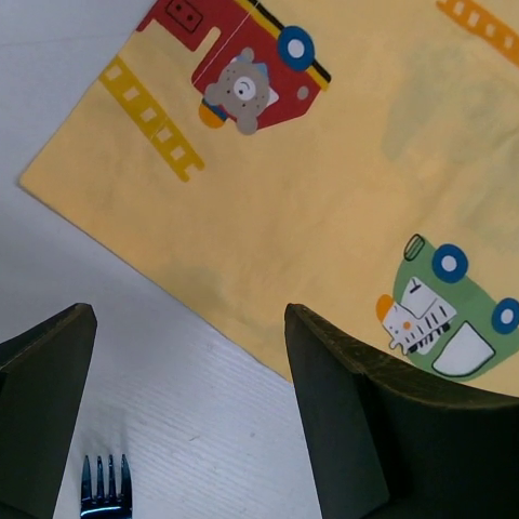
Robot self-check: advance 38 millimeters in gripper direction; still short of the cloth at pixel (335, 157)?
Yes.
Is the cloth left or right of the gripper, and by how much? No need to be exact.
67 millimeters to the right.
